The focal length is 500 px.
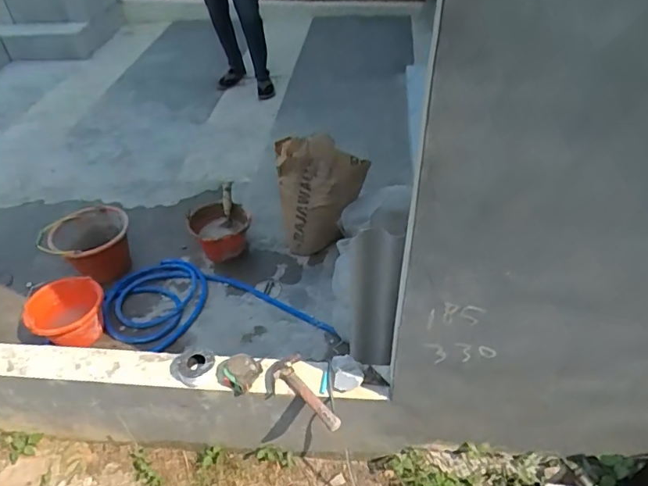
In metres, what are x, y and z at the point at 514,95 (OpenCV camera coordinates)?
(0.235, -0.181, 0.621)

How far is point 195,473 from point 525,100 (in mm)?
1199

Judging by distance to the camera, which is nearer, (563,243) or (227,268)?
(563,243)

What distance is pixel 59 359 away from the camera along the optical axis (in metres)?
1.182

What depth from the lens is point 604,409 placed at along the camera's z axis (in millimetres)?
1064

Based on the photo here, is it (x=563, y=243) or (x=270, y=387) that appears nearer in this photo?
(x=563, y=243)

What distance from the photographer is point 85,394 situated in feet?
3.898

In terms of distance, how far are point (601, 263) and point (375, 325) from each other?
55.9 cm

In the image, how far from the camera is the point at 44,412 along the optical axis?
1.244 metres

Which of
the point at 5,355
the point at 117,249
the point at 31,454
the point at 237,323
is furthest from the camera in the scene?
the point at 117,249

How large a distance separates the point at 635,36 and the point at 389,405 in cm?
85.4

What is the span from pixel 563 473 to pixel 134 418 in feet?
3.491

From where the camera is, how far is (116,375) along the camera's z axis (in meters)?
1.170

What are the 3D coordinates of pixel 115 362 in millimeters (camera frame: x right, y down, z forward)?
(-499, 287, 1191)

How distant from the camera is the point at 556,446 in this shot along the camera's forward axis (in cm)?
119.0

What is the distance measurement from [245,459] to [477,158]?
103.5 cm

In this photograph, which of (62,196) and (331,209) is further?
(62,196)

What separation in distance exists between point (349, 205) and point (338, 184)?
0.330 feet

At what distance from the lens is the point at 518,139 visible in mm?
659

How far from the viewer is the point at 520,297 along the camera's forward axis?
0.859 m

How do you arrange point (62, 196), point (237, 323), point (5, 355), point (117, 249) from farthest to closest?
point (62, 196) → point (117, 249) → point (237, 323) → point (5, 355)

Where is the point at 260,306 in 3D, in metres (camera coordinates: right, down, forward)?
(-0.224, 0.226, 1.767)

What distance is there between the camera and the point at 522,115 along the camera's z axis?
637mm
